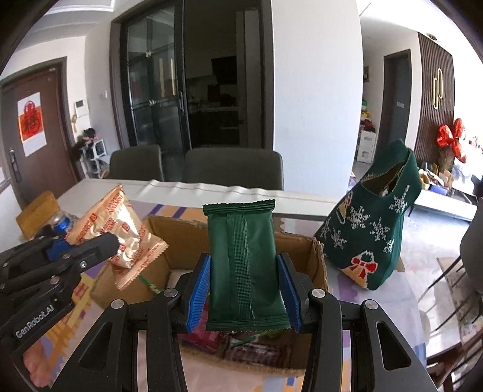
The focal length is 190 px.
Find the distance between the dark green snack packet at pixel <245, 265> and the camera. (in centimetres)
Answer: 10.9 cm or so.
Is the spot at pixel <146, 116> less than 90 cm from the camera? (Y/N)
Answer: N
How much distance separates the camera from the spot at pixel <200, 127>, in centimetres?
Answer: 330.7 cm from the camera.
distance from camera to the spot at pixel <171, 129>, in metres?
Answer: Its depth is about 1.548 m.
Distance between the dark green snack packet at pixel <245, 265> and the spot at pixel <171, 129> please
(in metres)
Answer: roughly 1.709 m
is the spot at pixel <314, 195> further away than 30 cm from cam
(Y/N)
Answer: Y
